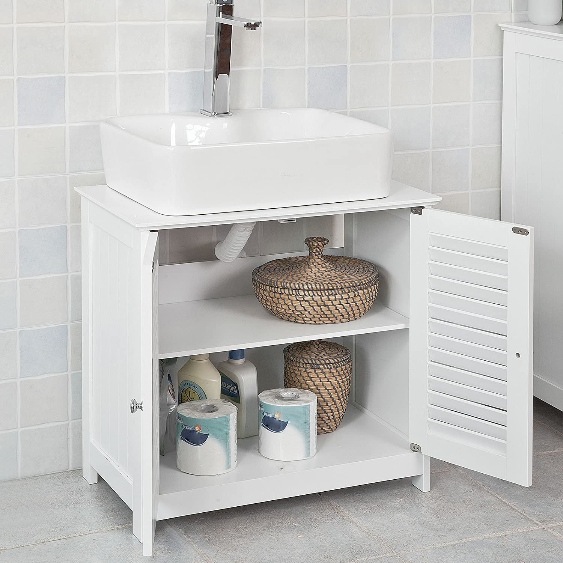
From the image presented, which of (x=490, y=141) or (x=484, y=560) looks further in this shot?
(x=490, y=141)

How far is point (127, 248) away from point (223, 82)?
0.71 metres

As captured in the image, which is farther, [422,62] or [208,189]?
[422,62]

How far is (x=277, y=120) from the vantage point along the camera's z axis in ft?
14.4

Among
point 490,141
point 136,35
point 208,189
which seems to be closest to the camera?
point 208,189

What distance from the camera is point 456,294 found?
3.86m

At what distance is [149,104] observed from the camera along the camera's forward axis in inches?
168

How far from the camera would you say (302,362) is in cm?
428

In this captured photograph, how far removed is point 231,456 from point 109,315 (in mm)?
431

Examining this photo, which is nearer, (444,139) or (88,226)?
(88,226)

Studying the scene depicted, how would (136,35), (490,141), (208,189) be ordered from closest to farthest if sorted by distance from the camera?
1. (208,189)
2. (136,35)
3. (490,141)

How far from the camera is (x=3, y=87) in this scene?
399 cm

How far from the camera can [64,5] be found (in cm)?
400

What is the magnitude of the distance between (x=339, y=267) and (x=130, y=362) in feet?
2.84

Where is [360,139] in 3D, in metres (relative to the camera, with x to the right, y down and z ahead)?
(0.17, -0.30, 3.72)

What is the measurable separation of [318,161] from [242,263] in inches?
36.7

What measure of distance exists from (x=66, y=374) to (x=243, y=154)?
1053 millimetres

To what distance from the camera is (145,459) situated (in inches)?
136

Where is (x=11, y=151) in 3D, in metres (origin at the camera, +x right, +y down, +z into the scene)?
(-0.62, -0.30, 4.06)

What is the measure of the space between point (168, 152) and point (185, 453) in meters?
0.81

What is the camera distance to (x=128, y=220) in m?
3.48

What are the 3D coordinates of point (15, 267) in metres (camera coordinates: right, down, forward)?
(-0.62, -0.03, 4.17)

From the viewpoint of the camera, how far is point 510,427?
378 cm
